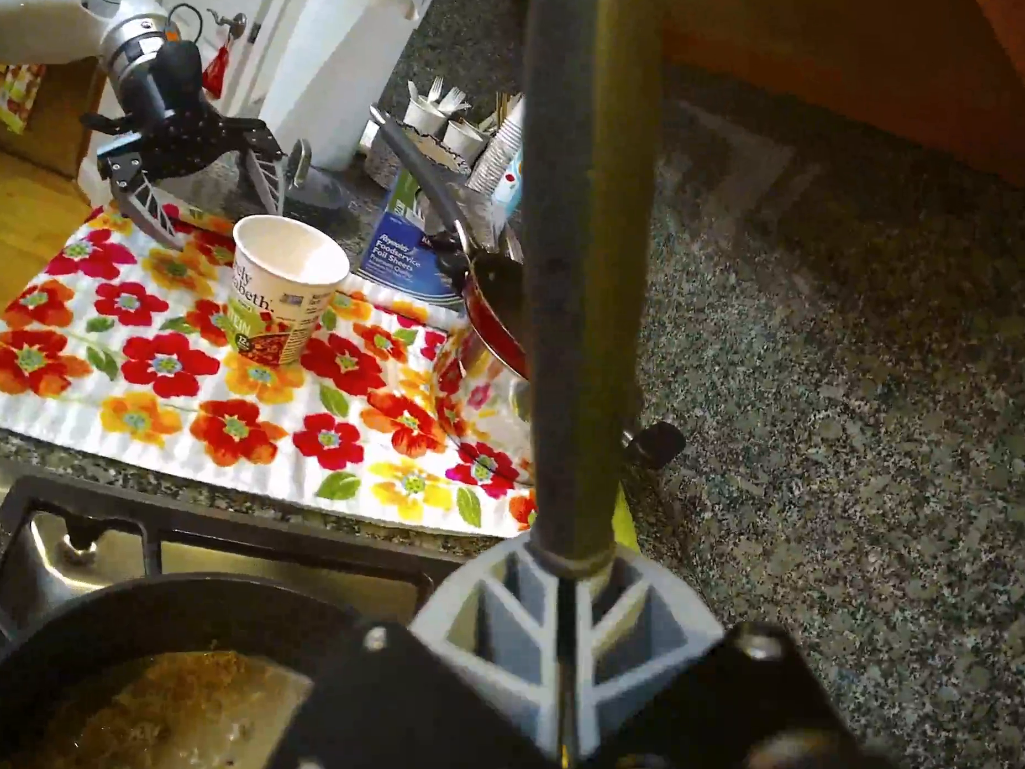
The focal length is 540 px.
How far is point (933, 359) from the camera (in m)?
0.410
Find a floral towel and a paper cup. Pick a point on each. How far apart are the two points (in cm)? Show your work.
Floral towel: pixel (110, 358), depth ≈ 33.1 cm
Paper cup: pixel (277, 282), depth ≈ 37.5 cm
Offset in the image plane ≈ 11.9 cm
Depth offset = 37.5 − 33.1 = 4.4 cm
Total distance = √(offset in the image plane² + depth offset²) = √(11.9² + 4.4²) = 12.7 cm
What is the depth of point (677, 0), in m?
0.583
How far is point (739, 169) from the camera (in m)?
0.691
